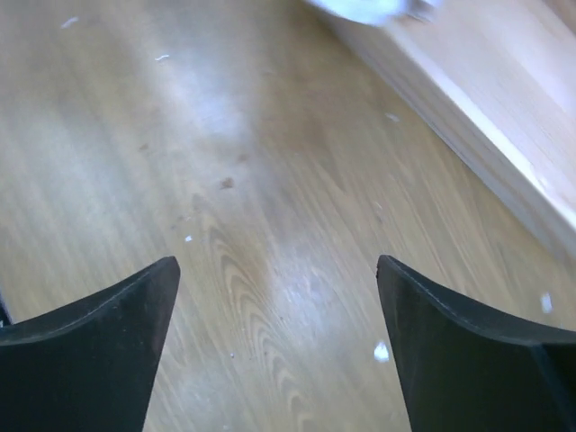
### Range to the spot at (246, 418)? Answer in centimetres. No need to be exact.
32 cm or so.

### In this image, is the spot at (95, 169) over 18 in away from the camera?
Nope.

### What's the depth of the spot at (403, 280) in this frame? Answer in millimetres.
The camera is 113 mm from the spot at (403, 280).

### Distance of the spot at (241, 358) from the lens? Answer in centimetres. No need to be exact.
Looks like 33 cm.

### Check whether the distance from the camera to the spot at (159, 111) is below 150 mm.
Nope.

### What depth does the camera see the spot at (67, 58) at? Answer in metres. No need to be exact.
I'd estimate 0.33 m.

